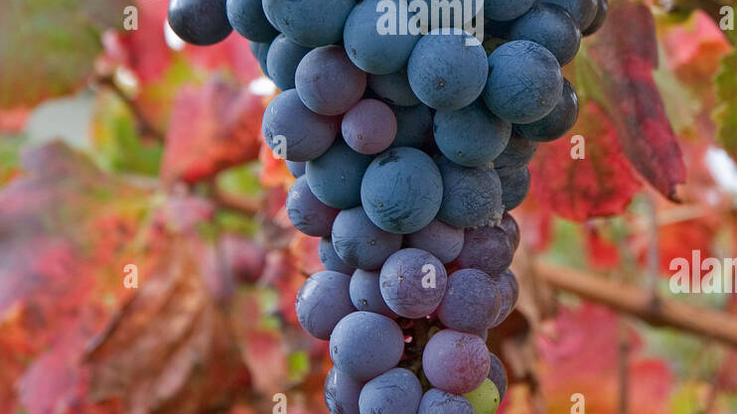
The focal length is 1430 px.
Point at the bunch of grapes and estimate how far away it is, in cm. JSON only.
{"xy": [382, 54], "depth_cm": 22.3}
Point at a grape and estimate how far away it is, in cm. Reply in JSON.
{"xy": [311, 5], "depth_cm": 22.5}
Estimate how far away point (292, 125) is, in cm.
23.4
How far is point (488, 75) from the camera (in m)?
0.23
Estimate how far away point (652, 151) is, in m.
0.30
